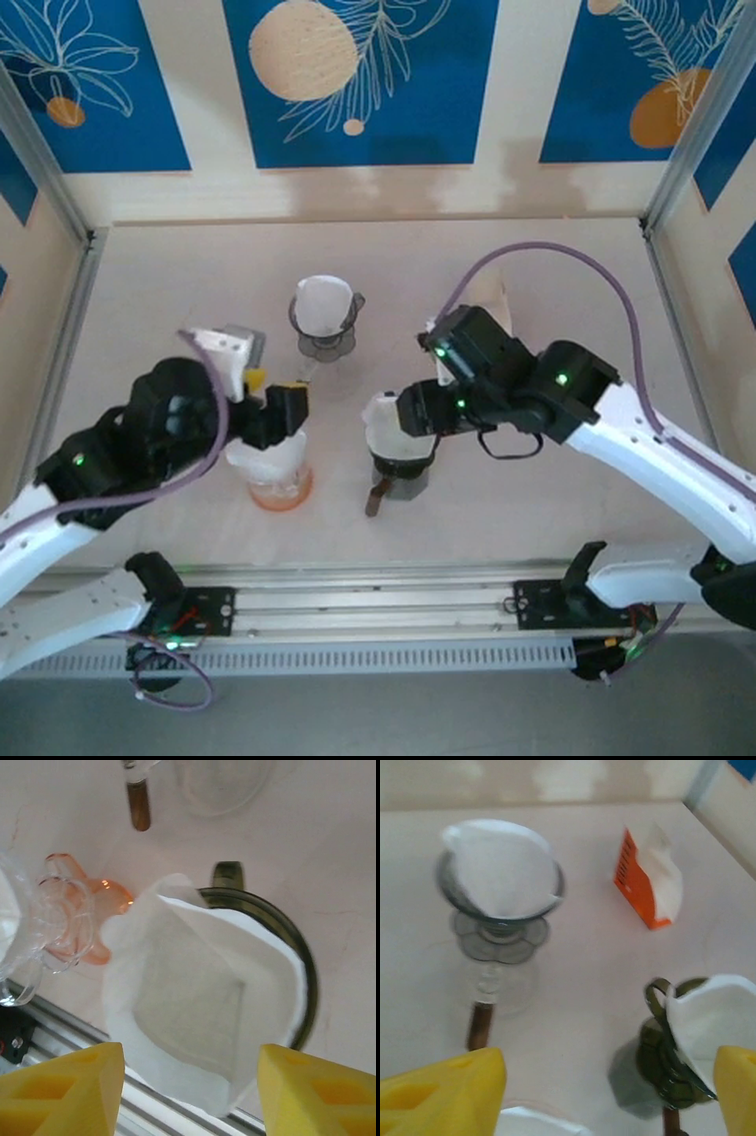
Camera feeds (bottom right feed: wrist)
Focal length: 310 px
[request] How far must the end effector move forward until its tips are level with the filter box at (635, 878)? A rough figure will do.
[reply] 17 in.
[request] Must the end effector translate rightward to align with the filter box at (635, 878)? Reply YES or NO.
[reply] YES.
